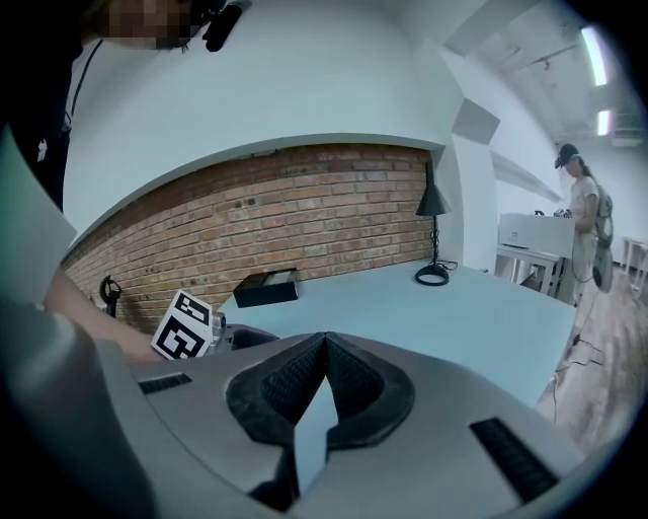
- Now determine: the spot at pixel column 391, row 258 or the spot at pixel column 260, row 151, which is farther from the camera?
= spot at pixel column 391, row 258
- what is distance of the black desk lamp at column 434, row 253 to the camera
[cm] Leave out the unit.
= 64.5
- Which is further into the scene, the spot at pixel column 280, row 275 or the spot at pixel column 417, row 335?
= spot at pixel column 280, row 275
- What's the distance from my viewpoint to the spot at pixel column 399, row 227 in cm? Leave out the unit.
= 81.7
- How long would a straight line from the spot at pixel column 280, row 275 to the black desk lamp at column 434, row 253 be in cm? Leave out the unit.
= 75.6
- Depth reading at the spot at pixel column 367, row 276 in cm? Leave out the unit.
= 74.8
